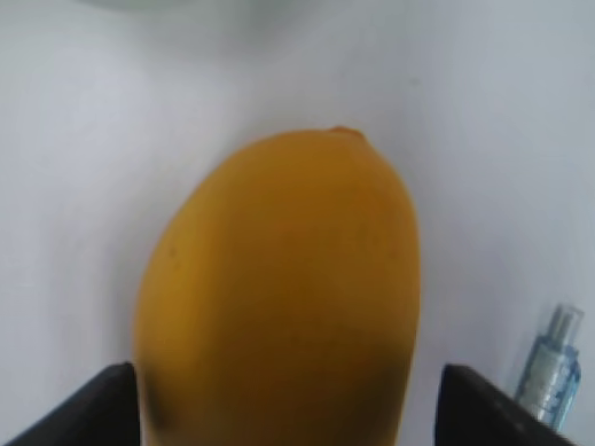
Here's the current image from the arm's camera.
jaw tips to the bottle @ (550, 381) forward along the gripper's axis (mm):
42
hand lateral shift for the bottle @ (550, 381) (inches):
right by 3
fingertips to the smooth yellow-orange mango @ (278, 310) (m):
0.03
